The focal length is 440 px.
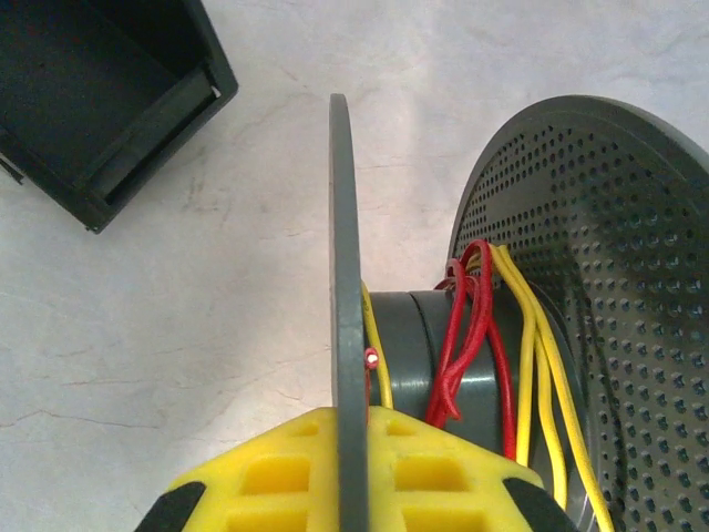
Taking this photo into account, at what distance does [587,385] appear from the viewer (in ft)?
0.370

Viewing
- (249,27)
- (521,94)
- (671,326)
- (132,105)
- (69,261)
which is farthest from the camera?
(521,94)

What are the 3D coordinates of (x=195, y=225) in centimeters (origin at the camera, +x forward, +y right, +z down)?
(27.1, -9.5, -2.6)

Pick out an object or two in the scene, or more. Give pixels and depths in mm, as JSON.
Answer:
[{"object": "open black box", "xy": [101, 100], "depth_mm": 257}]

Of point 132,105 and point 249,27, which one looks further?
point 249,27

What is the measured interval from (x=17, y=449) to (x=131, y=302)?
0.299 ft

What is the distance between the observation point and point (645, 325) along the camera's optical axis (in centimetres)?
9.7

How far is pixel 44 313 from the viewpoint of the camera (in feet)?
0.769

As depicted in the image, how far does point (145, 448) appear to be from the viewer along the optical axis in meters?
0.244

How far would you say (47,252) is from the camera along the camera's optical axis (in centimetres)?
23.8

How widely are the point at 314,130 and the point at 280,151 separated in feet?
0.101

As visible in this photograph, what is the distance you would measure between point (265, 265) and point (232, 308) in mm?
35

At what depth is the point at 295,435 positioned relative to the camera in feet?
0.254

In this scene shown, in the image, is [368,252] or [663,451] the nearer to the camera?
[663,451]

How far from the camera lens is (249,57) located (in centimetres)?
30.0

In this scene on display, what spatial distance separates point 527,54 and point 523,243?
1.119 ft

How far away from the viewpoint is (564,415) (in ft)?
0.363

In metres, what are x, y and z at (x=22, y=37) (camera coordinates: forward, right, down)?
(0.246, -0.185, -0.131)
